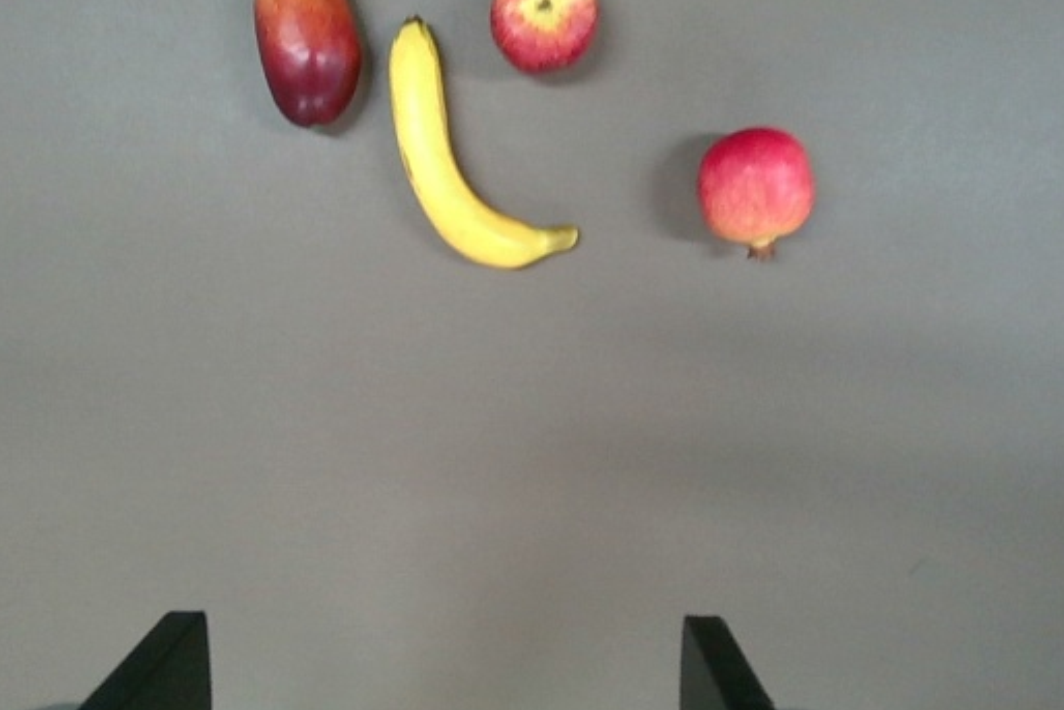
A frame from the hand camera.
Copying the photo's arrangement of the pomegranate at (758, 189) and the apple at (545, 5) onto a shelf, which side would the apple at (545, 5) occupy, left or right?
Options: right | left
left
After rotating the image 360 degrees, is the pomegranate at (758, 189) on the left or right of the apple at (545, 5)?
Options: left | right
right
